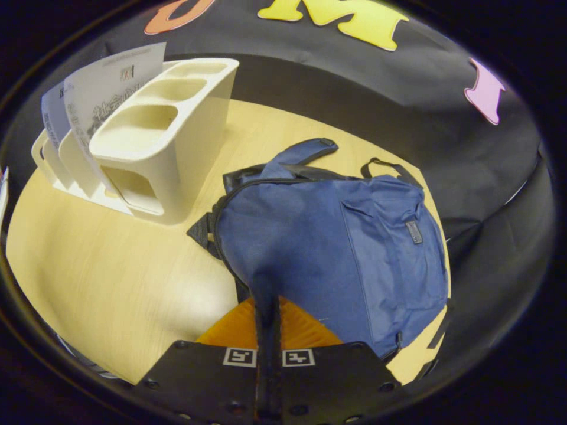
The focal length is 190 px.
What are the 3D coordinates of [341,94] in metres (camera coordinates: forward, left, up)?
(0.435, -0.168, 0.377)

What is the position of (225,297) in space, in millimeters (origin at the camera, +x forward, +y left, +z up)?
(229, 77, -128)

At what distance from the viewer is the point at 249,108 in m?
0.512

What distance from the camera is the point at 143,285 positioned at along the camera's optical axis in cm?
20.5

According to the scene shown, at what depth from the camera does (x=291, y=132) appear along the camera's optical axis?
1.565 ft

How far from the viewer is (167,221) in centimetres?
25.6

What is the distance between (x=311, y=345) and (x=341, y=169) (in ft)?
1.408

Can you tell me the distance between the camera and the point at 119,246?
0.222 metres

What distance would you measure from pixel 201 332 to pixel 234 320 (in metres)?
0.161

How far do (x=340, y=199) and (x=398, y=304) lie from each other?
199 millimetres

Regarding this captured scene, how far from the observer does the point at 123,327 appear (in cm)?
15.6

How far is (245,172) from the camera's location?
0.971 feet

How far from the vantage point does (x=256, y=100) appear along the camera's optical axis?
526 millimetres

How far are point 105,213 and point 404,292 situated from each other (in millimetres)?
525

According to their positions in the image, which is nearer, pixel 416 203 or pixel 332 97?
pixel 416 203

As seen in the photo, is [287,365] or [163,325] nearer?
[287,365]

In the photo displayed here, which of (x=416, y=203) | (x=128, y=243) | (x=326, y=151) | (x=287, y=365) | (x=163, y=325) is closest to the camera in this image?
(x=287, y=365)

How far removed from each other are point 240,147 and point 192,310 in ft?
1.187

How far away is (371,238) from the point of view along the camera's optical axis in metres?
0.264

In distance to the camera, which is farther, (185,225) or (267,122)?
(267,122)

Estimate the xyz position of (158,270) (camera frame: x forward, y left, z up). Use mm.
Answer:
(224, 177, -90)

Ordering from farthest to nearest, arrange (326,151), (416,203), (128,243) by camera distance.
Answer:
(326,151), (416,203), (128,243)

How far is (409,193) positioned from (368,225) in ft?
0.472
